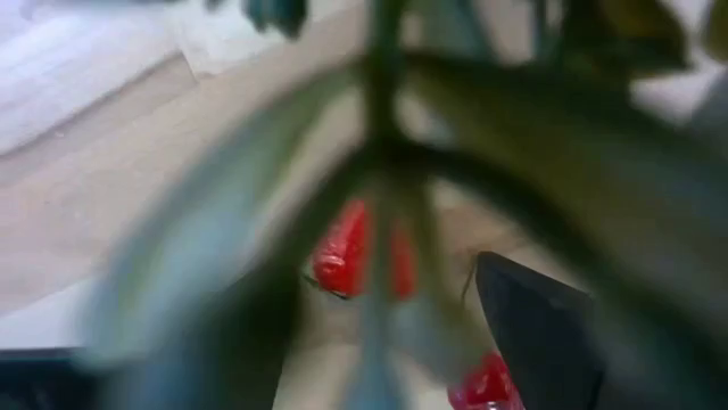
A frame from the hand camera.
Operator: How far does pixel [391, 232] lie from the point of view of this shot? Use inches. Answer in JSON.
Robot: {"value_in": 4.9}
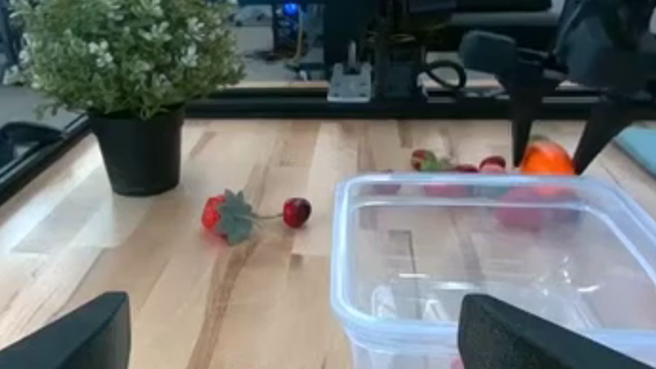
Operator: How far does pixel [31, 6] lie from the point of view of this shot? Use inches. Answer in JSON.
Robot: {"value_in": 17.9}
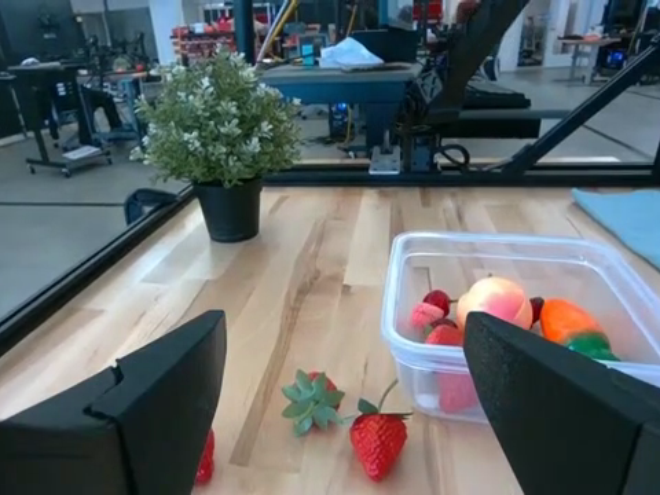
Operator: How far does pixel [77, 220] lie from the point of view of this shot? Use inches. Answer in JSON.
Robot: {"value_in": 105.4}
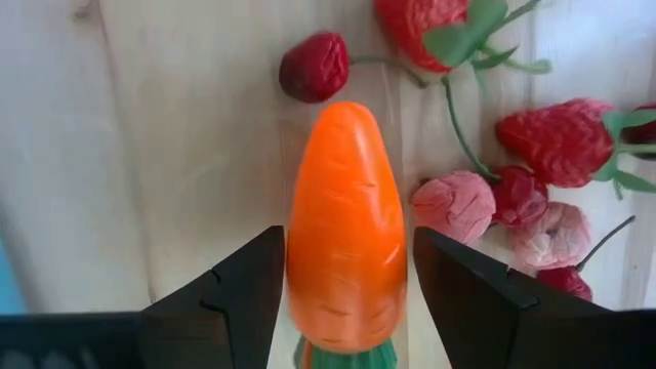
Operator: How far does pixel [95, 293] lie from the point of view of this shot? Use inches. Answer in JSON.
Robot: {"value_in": 4.3}
